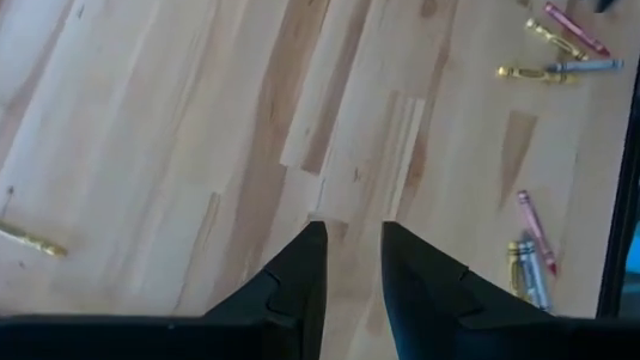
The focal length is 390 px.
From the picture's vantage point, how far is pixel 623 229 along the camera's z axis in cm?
40.9

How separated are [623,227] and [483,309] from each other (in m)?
0.46

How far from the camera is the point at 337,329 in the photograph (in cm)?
38.5

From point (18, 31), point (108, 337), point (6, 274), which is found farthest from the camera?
point (18, 31)

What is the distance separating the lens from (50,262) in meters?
0.38

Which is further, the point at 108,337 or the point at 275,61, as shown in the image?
the point at 275,61

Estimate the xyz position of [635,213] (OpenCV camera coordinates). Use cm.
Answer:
(34.1, 3.6, 41.2)

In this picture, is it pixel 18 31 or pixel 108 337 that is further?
pixel 18 31

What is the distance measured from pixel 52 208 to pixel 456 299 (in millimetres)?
436

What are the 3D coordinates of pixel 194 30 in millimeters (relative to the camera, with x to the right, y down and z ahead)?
(-137, -163, 418)

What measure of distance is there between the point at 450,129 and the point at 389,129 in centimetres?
6.7

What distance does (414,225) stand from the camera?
402mm

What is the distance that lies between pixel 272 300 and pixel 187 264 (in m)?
0.35

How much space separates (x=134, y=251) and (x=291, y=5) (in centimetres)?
30.9

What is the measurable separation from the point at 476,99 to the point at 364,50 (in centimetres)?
13.5

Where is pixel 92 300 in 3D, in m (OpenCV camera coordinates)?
(-0.222, 0.118, 0.378)

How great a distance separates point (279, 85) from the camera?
1.360ft

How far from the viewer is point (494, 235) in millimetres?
404

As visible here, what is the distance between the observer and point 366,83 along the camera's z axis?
0.42m

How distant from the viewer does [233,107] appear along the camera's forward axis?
1.343ft

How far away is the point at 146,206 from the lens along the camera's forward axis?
1.286 feet

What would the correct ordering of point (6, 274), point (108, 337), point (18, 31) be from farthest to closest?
1. point (18, 31)
2. point (6, 274)
3. point (108, 337)

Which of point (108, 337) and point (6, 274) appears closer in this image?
point (108, 337)
